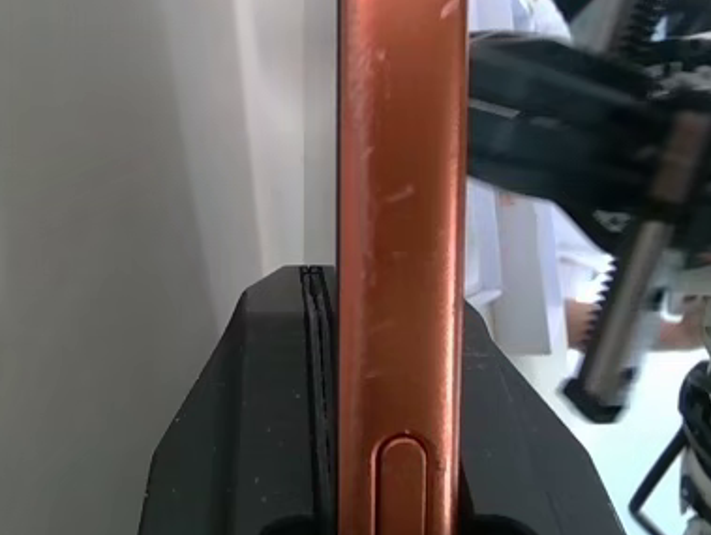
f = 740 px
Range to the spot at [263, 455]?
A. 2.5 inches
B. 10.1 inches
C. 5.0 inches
A. 2.5 inches
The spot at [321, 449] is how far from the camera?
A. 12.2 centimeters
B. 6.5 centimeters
B. 6.5 centimeters
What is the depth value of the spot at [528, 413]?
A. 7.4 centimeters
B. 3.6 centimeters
A. 7.4 centimeters
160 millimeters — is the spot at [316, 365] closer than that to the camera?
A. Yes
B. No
A. Yes
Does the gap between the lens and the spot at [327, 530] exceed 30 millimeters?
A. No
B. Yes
B. Yes
